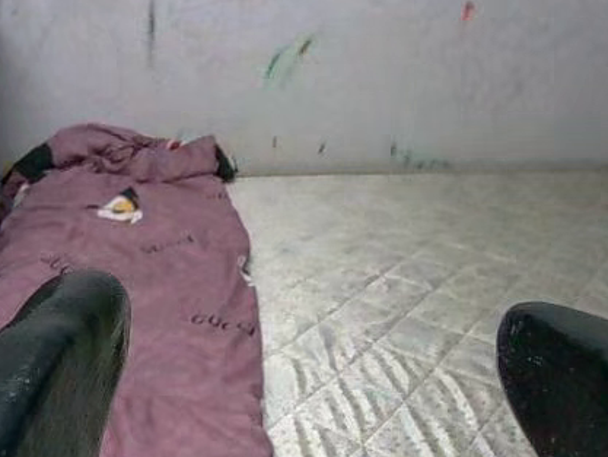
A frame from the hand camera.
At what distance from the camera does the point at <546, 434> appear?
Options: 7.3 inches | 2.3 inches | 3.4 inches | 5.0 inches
3.4 inches
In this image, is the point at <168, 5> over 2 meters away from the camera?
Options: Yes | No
No
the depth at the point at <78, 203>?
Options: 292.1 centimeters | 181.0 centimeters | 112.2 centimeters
112.2 centimeters
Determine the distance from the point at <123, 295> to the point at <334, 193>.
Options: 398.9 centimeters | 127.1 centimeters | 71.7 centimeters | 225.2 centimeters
127.1 centimeters
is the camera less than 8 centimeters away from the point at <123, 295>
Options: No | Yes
No
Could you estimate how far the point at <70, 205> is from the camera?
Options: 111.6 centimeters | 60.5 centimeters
111.6 centimeters
